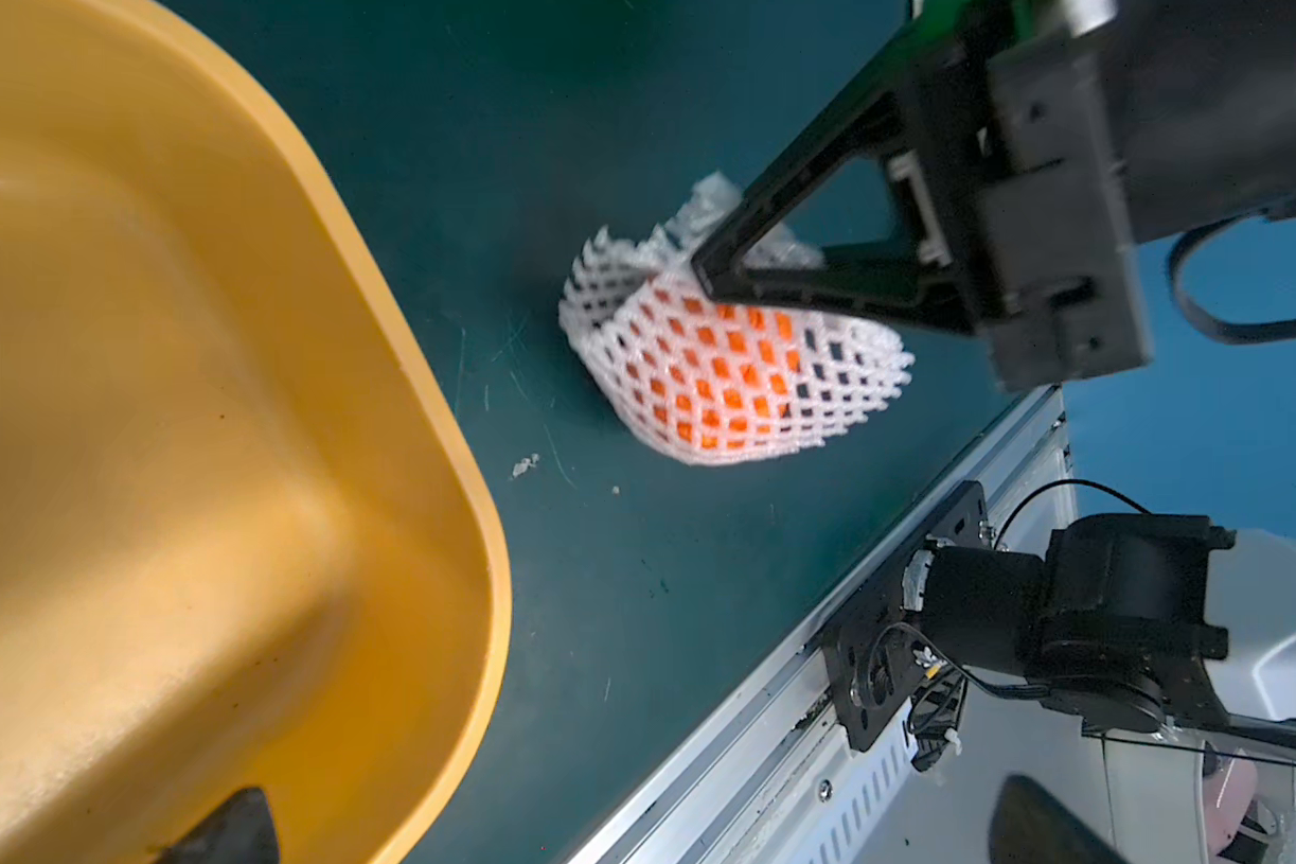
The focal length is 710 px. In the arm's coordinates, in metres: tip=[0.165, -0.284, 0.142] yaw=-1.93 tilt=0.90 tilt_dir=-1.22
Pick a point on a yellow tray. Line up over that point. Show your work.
Yellow tray: pixel (71, 544)
Where the gripper would land: (295, 609)
Gap right in the picture ≈ -0.048 m
Gap up in the picture ≈ 0.020 m
Picture right, in the arm's axes = (cos(yaw), sin(yaw)) = (cos(-1.93), sin(-1.93)) = (-0.352, -0.936)
Picture up, in the arm's axes = (-sin(yaw), cos(yaw)) = (0.936, -0.352)
Move = gap right × picture right + gap up × picture up = -0.048 × (-0.352, -0.936) + 0.020 × (0.936, -0.352) = (0.036, 0.038) m
New position = tip + move = (0.165, -0.284) + (0.036, 0.038) = (0.201, -0.246) m
Distance to move = √(0.036² + 0.038²) = 0.052 m
Already lined up (within 0.02 m)? 0.052 ≥ 0.02, so no
